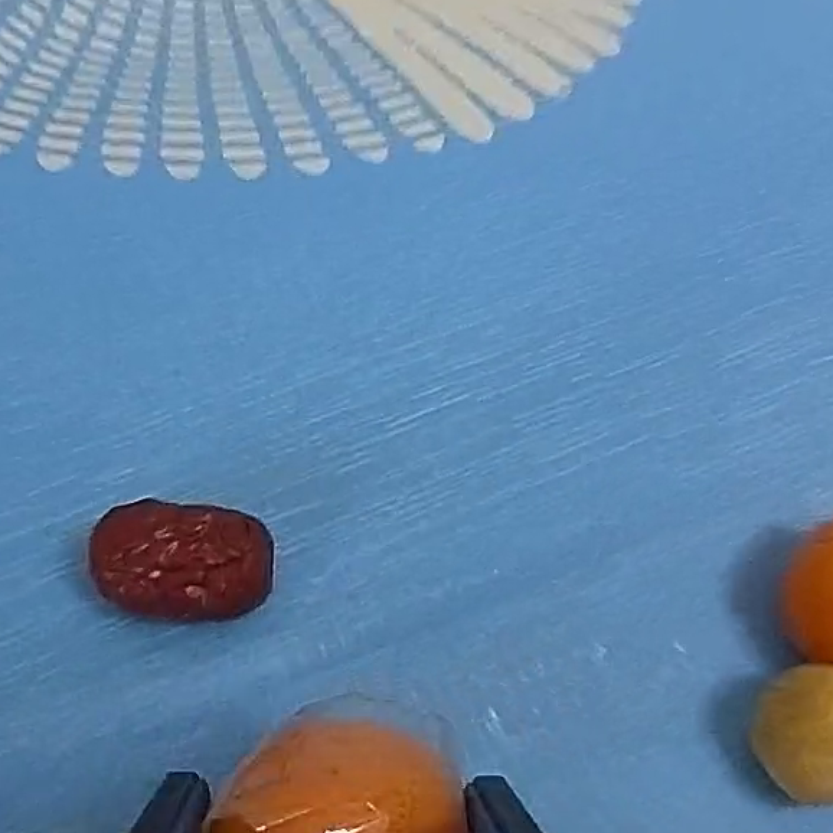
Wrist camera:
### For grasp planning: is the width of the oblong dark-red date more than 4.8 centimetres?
No

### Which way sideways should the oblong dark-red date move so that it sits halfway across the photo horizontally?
Right

